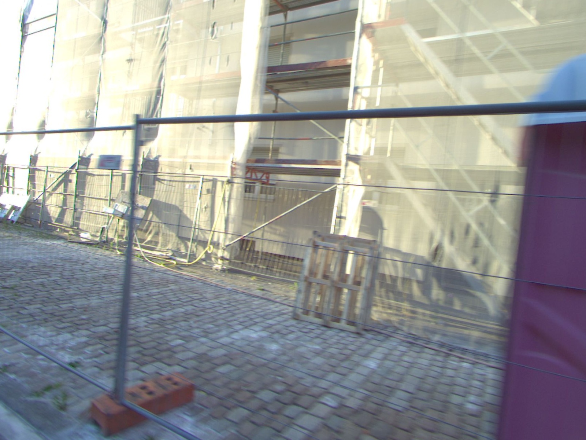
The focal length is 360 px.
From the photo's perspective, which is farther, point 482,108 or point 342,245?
point 342,245

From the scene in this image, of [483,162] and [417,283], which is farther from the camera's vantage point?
[417,283]

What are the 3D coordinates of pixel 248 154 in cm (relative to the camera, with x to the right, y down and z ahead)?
(-102, -142, 818)

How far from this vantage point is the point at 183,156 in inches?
447

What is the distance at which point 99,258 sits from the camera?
831 cm

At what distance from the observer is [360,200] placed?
5.98 metres

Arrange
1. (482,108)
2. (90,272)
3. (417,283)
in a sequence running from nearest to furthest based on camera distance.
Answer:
(482,108), (90,272), (417,283)

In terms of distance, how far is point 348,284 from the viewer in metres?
5.24

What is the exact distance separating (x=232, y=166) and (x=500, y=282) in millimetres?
5901

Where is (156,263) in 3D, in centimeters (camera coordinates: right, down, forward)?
(-311, 95, 817)

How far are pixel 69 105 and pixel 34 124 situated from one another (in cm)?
577

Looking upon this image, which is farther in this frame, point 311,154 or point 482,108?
point 311,154

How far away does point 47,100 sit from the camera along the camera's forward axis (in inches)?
514

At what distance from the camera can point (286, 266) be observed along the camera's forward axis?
9474mm

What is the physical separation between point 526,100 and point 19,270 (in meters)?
7.70

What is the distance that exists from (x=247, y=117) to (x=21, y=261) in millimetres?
7571

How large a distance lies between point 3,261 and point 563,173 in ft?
28.5

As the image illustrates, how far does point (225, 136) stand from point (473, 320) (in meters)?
7.78

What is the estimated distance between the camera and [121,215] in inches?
372

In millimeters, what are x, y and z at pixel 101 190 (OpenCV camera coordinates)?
(-7205, -1053, 13502)

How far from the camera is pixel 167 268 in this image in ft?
25.8

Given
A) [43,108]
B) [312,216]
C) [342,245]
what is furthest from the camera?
[43,108]

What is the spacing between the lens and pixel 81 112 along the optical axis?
1422 cm
